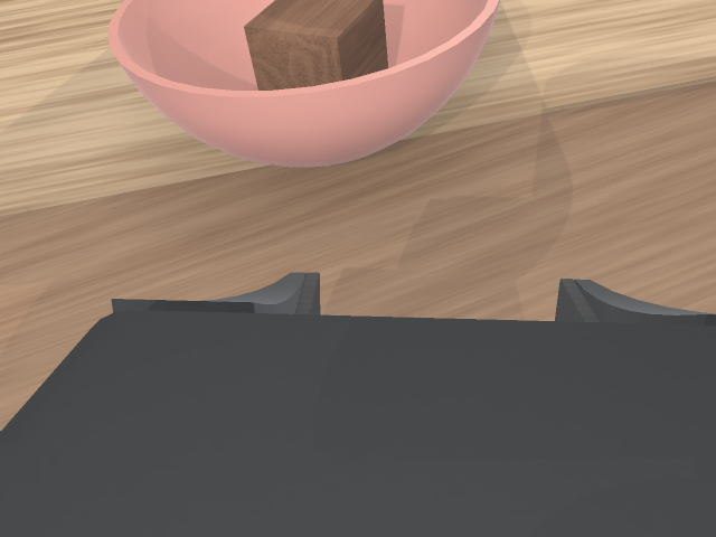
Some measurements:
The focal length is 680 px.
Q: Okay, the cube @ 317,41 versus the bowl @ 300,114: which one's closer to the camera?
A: bowl
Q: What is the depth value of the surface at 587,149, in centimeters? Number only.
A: 21.9
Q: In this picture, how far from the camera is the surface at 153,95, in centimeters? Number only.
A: 18.9
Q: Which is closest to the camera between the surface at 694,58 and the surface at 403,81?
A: surface at 403,81
